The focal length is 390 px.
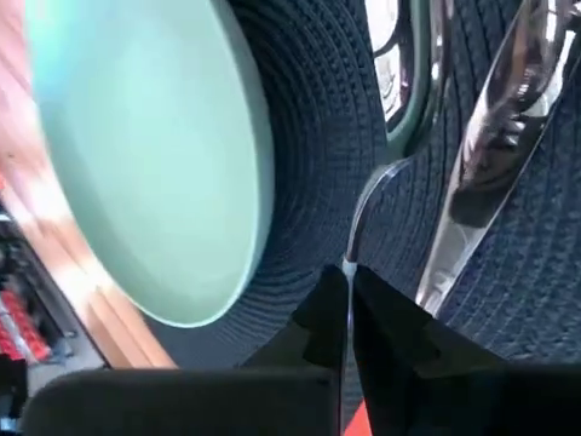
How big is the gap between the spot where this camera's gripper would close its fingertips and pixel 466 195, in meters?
0.049

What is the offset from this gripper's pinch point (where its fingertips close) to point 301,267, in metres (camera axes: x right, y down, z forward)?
(-0.011, 0.004, 0.078)

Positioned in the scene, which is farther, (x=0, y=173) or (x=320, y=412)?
(x=0, y=173)

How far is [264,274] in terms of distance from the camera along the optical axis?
20.7 cm

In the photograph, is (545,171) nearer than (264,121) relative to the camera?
Yes

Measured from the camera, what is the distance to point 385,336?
6.9cm

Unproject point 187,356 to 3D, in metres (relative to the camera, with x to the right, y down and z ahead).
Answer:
(-0.078, 0.105, 0.302)

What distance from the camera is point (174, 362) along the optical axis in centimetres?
32.1

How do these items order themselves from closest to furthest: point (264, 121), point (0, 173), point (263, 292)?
point (264, 121) < point (263, 292) < point (0, 173)

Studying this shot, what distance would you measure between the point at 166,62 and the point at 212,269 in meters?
0.108

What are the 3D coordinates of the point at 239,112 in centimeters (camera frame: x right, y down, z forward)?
(-2.2, -4.6, 17.1)

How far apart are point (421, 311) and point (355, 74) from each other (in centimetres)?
9.2

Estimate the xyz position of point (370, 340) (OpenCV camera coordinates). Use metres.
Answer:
(0.017, 0.025, 0.080)

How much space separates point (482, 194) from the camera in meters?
0.119

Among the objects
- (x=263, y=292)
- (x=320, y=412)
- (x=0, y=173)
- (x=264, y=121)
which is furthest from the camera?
(x=0, y=173)

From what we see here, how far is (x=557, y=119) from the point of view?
100 mm

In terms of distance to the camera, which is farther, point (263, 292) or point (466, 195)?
point (263, 292)

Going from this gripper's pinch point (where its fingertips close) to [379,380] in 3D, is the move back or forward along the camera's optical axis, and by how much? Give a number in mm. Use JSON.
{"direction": "back", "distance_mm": 34}

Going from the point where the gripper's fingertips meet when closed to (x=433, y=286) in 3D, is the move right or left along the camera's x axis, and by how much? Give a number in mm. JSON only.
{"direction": "right", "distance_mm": 35}

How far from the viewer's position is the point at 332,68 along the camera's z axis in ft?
0.468

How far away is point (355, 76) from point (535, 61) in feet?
0.188

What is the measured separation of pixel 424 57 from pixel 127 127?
0.184 metres

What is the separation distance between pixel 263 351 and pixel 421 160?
9.2 centimetres

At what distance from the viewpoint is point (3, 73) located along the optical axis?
377 mm

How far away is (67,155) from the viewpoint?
275 millimetres

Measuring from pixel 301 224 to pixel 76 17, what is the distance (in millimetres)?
176

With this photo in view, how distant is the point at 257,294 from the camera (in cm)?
21.7
